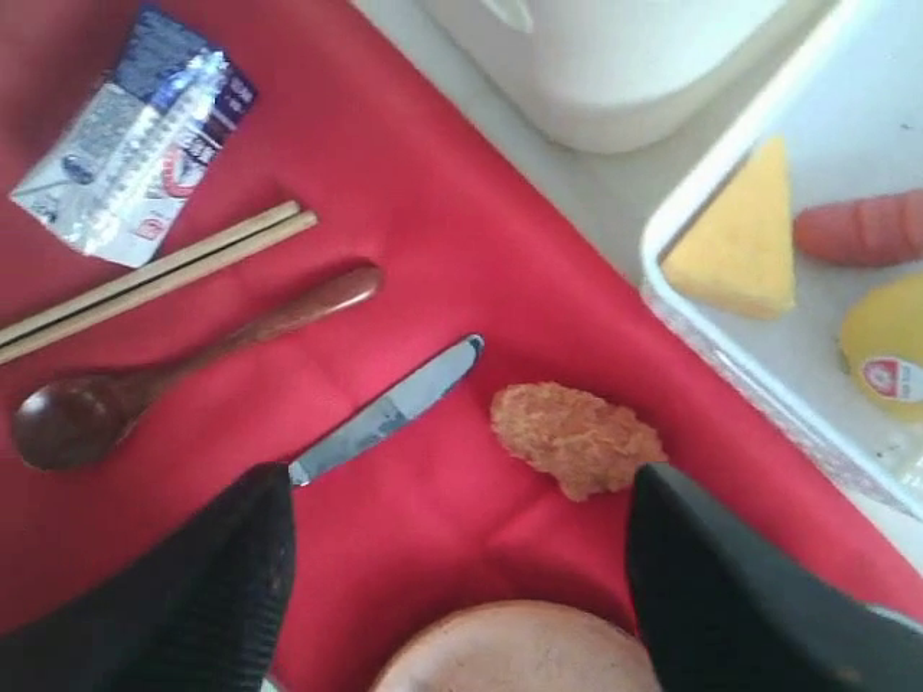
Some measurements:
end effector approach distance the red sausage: 0.168 m
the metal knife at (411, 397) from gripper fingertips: 0.192 m
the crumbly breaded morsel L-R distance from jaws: 0.047 m right
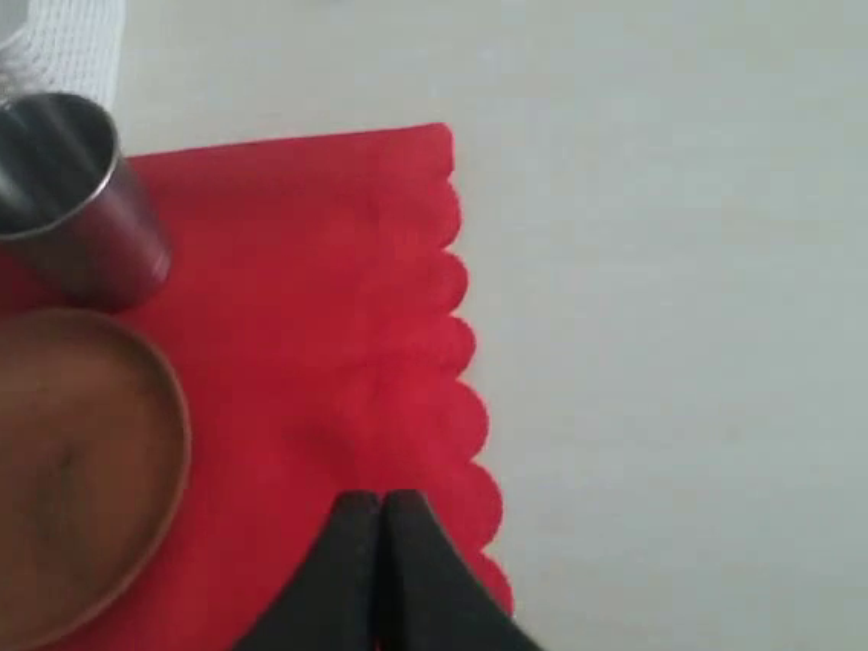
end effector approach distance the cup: 0.250 m
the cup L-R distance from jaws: 0.153 m left
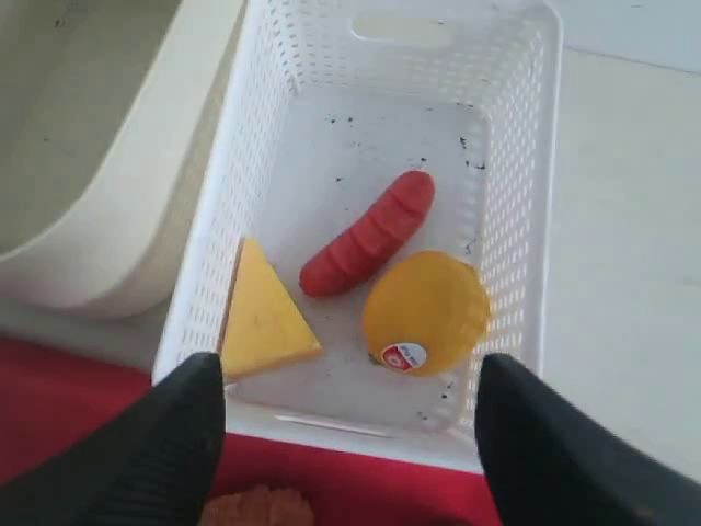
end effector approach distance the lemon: 0.117 m
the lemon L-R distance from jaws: 0.036 m right
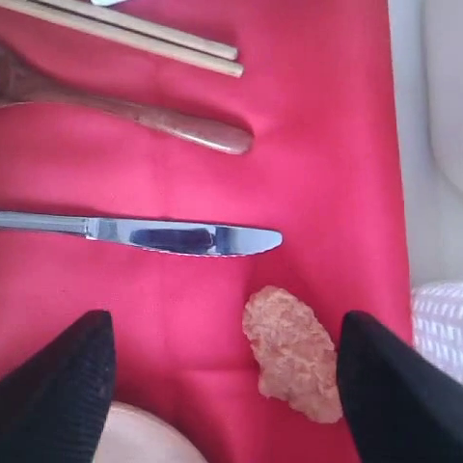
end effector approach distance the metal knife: 0.128 m
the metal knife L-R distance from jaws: 0.027 m left
